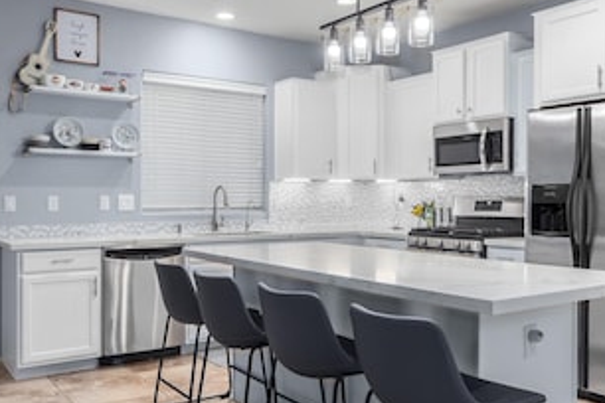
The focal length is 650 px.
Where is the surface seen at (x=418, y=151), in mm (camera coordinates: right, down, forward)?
(1022, -444, 5685)

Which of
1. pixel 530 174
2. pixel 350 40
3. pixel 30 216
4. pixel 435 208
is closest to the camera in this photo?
pixel 350 40

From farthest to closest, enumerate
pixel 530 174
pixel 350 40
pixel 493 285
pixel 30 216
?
pixel 30 216
pixel 530 174
pixel 350 40
pixel 493 285

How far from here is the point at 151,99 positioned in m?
5.44

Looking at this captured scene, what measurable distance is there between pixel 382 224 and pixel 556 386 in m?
4.07

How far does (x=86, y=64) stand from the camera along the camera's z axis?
16.5 feet

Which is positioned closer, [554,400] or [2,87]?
[554,400]

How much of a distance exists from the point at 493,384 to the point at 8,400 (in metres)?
3.02

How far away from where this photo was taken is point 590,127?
373 centimetres

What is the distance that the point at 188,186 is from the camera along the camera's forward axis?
5.68 m

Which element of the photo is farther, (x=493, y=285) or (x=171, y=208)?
(x=171, y=208)

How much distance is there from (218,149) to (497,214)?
248 cm

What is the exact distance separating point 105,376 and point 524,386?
9.87 feet

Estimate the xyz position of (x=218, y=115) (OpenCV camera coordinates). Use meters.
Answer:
(-0.75, -0.77, 5.83)

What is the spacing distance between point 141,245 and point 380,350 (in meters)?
3.12

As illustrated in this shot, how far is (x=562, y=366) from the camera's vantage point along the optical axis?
2474 millimetres

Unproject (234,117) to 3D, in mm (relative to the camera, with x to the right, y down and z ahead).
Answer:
(-620, -767, 5932)

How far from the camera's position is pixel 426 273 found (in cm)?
244

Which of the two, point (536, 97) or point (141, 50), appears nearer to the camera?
point (536, 97)

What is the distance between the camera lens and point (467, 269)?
8.40 feet

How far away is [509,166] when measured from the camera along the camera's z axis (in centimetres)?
485

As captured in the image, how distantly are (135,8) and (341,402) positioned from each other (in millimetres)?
3705

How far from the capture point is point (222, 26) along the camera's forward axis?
227 inches
